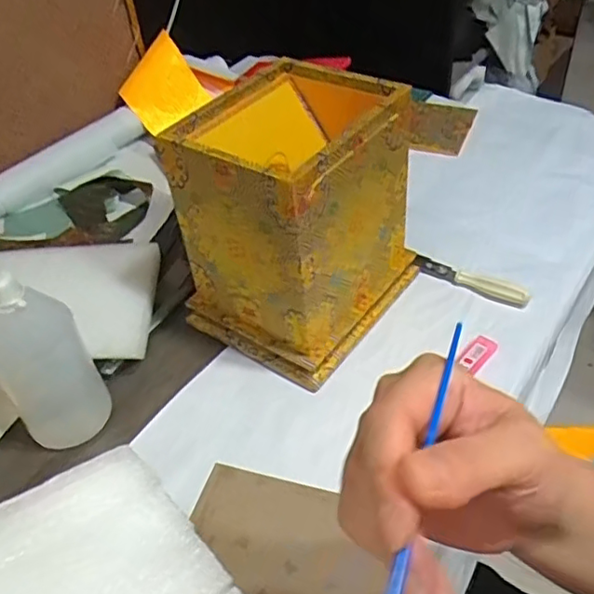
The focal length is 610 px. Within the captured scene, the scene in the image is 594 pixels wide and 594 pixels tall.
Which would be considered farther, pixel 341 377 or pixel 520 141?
pixel 520 141

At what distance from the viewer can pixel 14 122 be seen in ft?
2.823

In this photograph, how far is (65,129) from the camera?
90.8 centimetres

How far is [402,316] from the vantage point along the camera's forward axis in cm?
62.8

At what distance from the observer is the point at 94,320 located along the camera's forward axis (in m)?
0.604

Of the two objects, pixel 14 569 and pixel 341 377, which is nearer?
pixel 14 569

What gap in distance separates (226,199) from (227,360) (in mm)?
178

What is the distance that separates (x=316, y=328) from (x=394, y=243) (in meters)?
0.135

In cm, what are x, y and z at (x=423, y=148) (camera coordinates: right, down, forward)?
(17.7, -20.9, 85.7)

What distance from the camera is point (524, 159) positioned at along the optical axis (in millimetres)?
824

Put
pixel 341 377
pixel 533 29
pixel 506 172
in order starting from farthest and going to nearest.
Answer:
pixel 533 29, pixel 506 172, pixel 341 377

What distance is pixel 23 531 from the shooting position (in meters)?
0.214

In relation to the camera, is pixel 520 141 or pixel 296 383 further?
pixel 520 141

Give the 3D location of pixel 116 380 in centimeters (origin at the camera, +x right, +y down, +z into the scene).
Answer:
(-17.8, 8.2, 60.4)

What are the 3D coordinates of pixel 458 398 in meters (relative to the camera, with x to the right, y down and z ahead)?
(0.065, 0.041, 0.244)

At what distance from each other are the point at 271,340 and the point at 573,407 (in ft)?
3.357

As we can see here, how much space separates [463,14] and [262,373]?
118.6 centimetres

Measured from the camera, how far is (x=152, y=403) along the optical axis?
22.83 inches

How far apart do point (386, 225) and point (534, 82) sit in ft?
4.270

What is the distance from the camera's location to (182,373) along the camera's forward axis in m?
0.606

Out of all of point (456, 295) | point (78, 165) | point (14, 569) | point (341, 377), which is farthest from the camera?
point (78, 165)

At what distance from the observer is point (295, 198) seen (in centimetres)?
44.8

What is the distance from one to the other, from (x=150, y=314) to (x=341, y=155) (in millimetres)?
276
